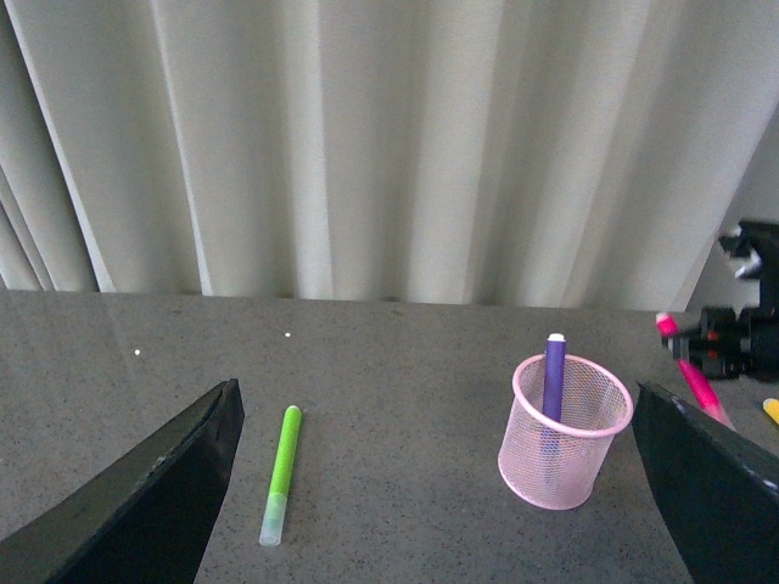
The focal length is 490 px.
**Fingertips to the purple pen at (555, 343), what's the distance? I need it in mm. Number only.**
316

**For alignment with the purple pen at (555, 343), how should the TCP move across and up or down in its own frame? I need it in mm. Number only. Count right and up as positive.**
125, -157

